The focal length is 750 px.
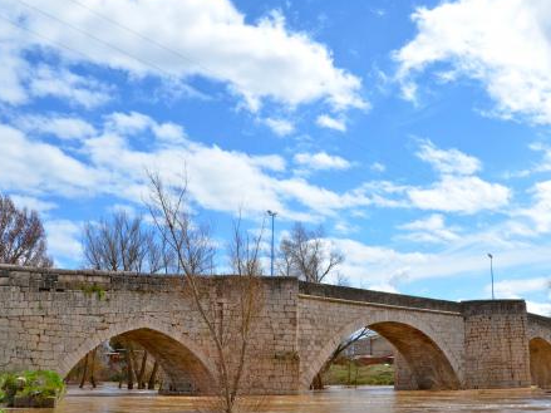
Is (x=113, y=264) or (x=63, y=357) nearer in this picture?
(x=63, y=357)

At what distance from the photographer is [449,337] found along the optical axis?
106 feet

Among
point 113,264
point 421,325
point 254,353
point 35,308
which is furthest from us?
point 113,264

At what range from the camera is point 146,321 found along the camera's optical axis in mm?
21750

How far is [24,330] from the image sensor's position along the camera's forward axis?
64.9 ft

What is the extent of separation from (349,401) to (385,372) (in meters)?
27.5

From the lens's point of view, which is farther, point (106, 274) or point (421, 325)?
point (421, 325)

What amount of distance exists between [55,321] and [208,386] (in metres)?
5.46

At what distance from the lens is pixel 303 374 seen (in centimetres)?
2526

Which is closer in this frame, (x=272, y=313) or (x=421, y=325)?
(x=272, y=313)

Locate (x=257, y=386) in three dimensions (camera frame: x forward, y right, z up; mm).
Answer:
(24003, -553, -5755)

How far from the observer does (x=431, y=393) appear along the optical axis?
1127 inches

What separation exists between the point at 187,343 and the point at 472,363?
15.9 m

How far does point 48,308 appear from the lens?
20326 millimetres

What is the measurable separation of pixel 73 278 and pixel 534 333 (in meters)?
23.9

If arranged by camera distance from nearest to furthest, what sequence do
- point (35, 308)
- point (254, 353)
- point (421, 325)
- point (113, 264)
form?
point (35, 308) → point (254, 353) → point (421, 325) → point (113, 264)

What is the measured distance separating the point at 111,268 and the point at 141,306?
18427mm

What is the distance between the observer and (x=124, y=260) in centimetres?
3991

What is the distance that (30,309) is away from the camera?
65.7 ft

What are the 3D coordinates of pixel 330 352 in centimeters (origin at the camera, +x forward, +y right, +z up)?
(2653, 197, -520)

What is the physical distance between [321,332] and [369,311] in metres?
2.80

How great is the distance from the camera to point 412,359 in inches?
1328

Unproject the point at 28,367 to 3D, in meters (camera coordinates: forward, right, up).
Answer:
(19.79, -6.36, -4.15)
